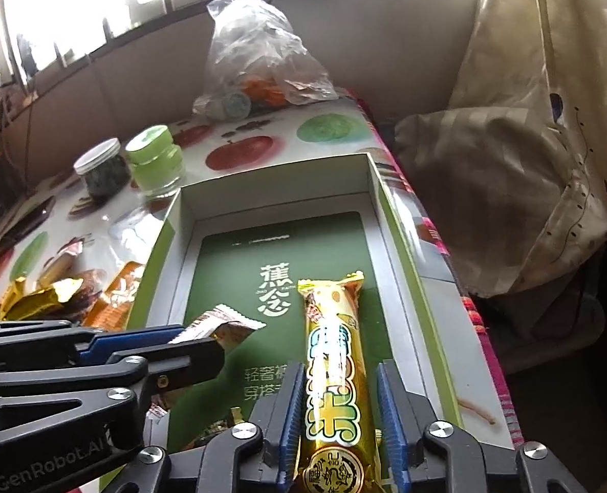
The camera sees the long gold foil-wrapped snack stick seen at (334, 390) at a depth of 0.098 m.
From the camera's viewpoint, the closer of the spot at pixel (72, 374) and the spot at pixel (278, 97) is the spot at pixel (72, 374).
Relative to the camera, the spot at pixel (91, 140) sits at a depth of 0.547 m.
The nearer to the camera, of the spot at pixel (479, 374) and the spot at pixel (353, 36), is the spot at pixel (479, 374).
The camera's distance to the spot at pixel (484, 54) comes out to 0.425 m.
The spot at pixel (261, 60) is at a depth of 0.371 m.
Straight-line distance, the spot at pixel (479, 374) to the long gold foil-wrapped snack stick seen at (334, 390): 0.081 m.
